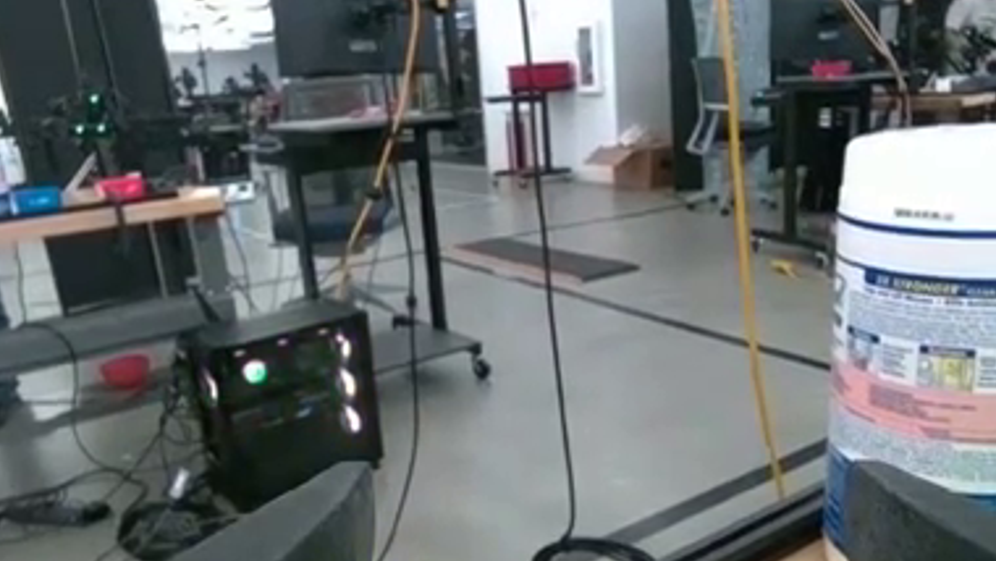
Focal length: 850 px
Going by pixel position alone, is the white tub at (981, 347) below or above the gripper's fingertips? above
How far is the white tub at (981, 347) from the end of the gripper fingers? 0.261 m
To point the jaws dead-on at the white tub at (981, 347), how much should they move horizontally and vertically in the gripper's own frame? right by 0.159 m and down by 0.054 m
